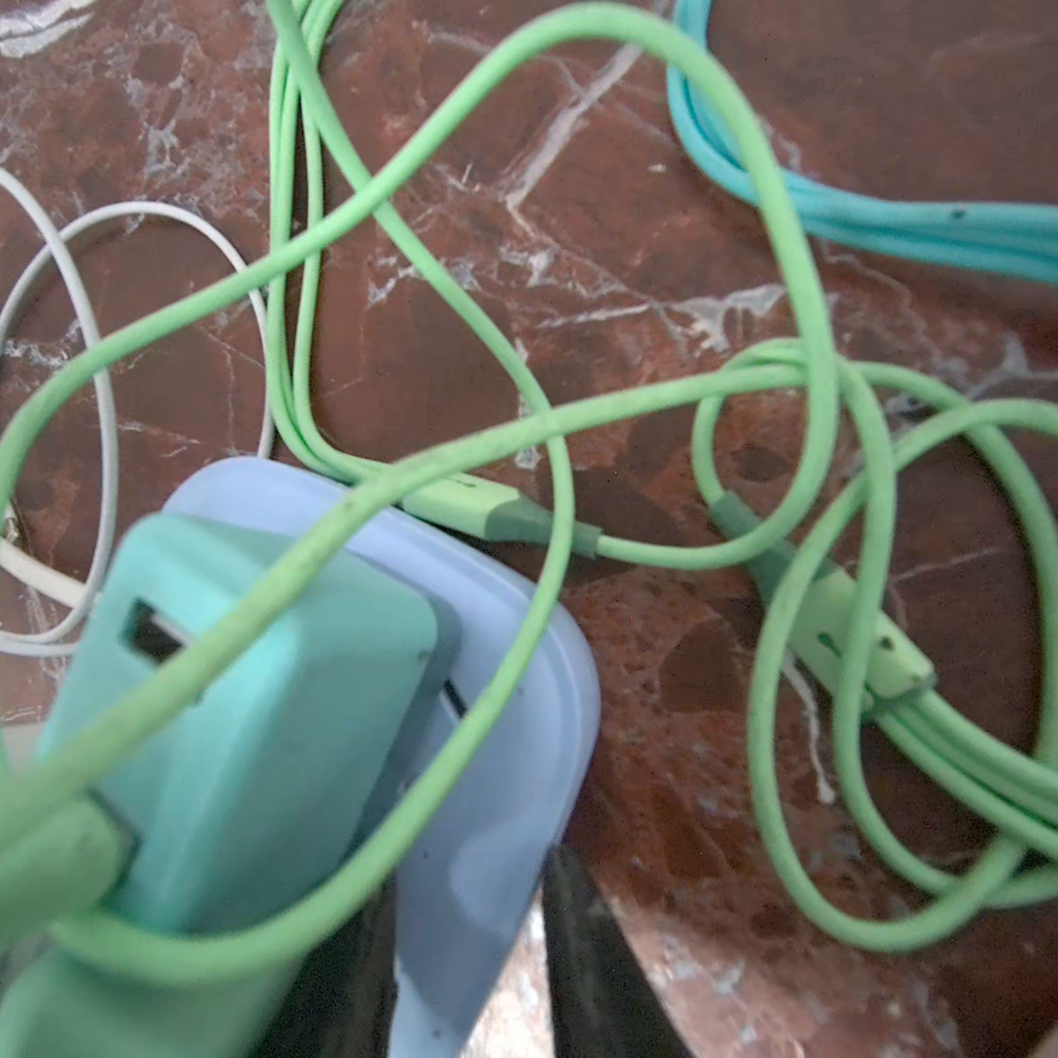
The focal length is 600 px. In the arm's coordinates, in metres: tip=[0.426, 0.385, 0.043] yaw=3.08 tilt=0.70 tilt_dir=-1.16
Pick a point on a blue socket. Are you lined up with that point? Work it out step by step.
Blue socket: at (517, 742)
Going straight down, the gripper lands at: (456, 873)
Gap right in the image: about 0.011 m
Gap up in the image: about 0.020 m
Image right, in the arm's axes = (cos(yaw), sin(yaw)) = (cos(3.08), sin(3.08)) = (-0.998, 0.062)
Image up, in the arm's axes = (-sin(yaw), cos(yaw)) = (-0.062, -0.998)
Move = gap right * image right + gap up * image up = 0.011 * (-0.998, 0.062) + 0.020 * (-0.062, -0.998) = (-0.012, -0.019) m
Target = tip + move = (0.426, 0.385) + (-0.012, -0.019) = (0.414, 0.366) m
Length of the move = sqrt((-0.012)^2 + (-0.019)^2) = 0.022 m
Lined up (within 0.02 m)? 0.022 >= 0.02, so no
